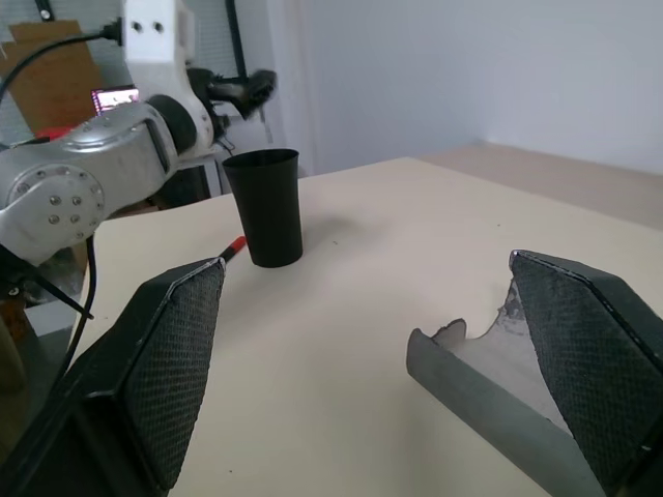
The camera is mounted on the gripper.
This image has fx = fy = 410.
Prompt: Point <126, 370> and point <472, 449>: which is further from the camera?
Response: Point <472, 449> is more distant.

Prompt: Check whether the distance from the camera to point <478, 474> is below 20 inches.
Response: yep

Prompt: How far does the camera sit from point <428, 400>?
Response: I'd estimate 10.6 inches.

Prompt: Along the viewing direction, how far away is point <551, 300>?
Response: I'd say 3.3 inches.

